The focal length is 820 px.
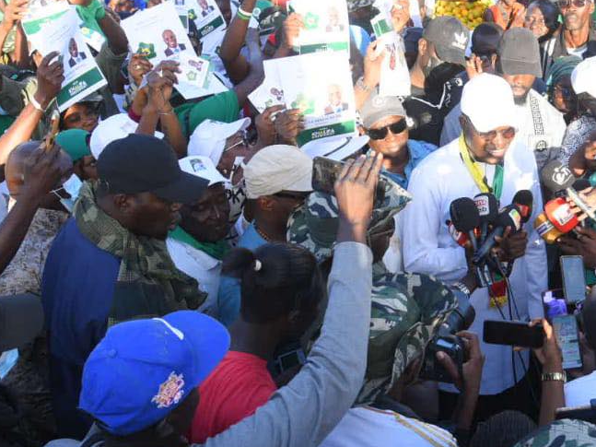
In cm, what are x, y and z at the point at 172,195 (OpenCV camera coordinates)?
(-46, -11, 319)

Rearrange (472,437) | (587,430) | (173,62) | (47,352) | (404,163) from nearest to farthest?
(587,430)
(472,437)
(47,352)
(404,163)
(173,62)

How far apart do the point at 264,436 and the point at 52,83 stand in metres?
2.93

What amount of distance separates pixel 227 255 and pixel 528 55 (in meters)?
2.81

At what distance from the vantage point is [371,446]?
7.97 ft

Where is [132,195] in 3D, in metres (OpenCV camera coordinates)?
(-0.61, -0.11, 3.18)

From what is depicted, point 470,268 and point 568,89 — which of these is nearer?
point 470,268

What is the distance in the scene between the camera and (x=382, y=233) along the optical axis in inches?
128

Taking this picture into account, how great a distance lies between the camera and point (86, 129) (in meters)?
5.25

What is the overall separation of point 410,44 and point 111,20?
103 inches

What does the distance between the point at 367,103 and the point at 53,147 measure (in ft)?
5.40

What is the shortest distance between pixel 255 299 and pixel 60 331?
0.96 m

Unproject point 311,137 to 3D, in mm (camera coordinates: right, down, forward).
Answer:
(79, -466, 4475)

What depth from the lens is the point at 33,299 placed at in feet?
9.89

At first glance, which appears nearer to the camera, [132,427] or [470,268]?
[132,427]

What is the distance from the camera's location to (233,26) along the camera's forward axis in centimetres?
622

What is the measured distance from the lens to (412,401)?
3.10 metres

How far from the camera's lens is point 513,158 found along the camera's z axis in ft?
13.5

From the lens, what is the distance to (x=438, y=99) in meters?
5.67

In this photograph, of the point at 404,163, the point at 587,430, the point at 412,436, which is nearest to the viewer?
the point at 587,430

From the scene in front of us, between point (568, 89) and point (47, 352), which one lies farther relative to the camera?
point (568, 89)

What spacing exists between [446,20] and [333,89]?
1.94 metres

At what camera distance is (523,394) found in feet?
13.6
